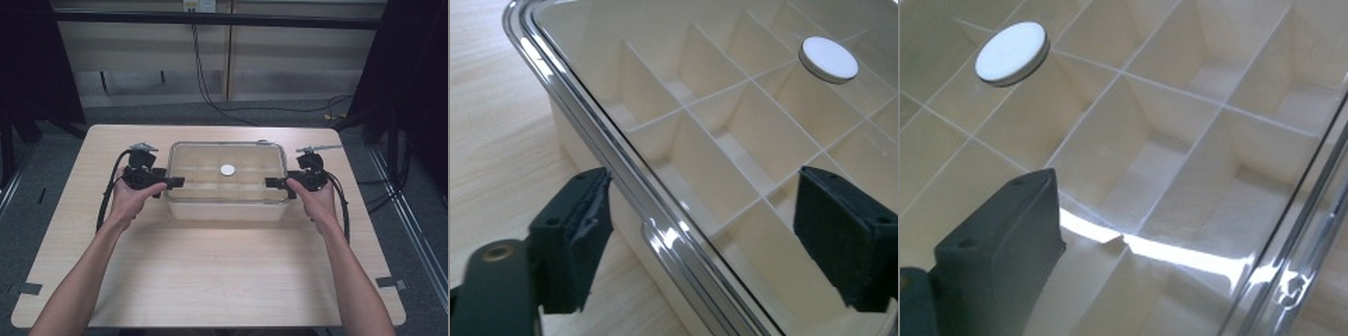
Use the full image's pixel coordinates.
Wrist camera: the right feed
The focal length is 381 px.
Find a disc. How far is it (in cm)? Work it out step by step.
Pixel: (1011, 53)
Opposite edges: (985, 81), (1041, 26)
Apparent size = sqrt((1041 - 985)**2 + (81 - 26)**2) = 78 px
True size ~ 3.4 cm
Depth = focal length * true size / apparent size = 381 * 3.4 / 78 = 16.6 cm
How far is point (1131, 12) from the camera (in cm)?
23.8
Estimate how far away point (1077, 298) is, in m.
0.177
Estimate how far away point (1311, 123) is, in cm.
18.8
